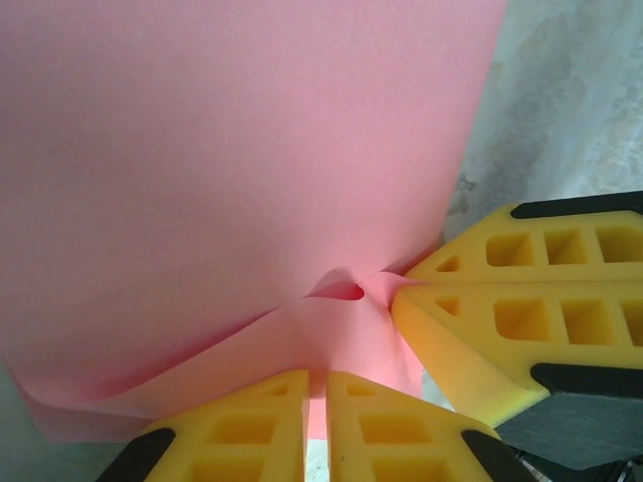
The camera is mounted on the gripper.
> Checking: how far is the spot at column 579, row 95 from my camera right now? Give it in centimetres.
about 14.0 cm
> More than 8.5 cm between the camera and the spot at column 613, row 51? Yes or no?
yes
> Between the spot at column 365, row 464 and the spot at column 608, row 435, which is further from where the shot was taken?
the spot at column 608, row 435
> Please tell me the depth of the spot at column 527, row 427 as seen from the camera. Give it in centimetres.
about 8.1 cm
> does the spot at column 403, row 427 sit further than 16 cm away from the lens
Yes or no?
no
> What depth does the camera see the spot at column 420, row 123 at? Give it in centimetres.
about 8.4 cm
> What is the direct line distance between the spot at column 527, row 427 and the spot at column 420, row 123? Give it in centimetres.
about 6.7 cm
> Using depth, how far is the spot at column 613, row 51 from the spot at column 403, row 427? Give it in centimetres.
about 15.8 cm
